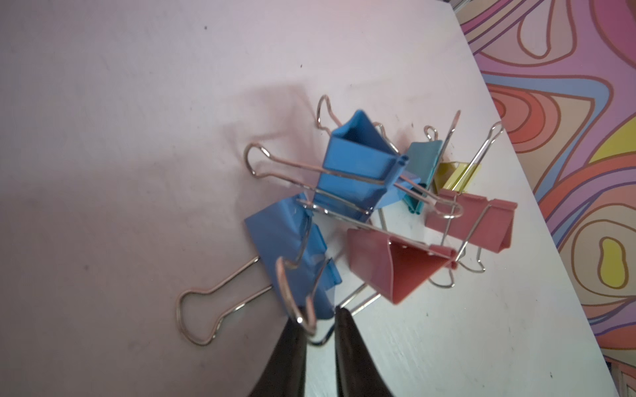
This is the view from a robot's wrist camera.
If this photo were mirrored left to right, would the light blue binder clip at (425, 153) end up on the right half? Return JSON.
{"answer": "no"}
If the wrist turned the camera toward the light blue binder clip at (425, 153), would it be turning right or left? Return JSON.
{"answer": "right"}
